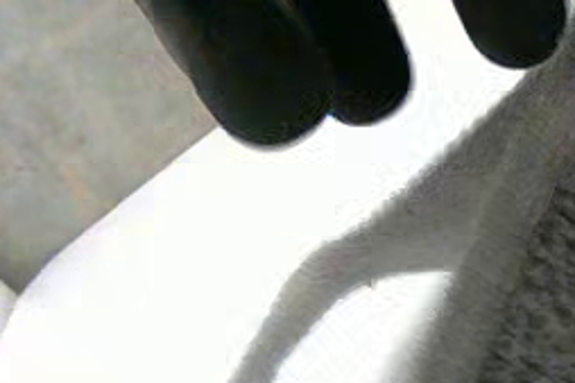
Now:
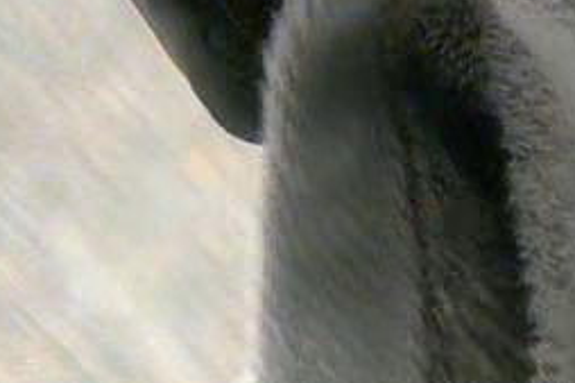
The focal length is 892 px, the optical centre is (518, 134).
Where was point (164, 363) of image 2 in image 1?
[98, 128]
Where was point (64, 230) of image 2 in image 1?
out of view
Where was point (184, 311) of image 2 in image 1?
[119, 78]
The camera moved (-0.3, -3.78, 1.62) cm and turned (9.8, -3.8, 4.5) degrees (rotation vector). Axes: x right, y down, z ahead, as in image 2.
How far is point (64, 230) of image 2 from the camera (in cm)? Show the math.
Same point in image 1: out of view, so can't triangulate
Depth ≈ 63.4 cm
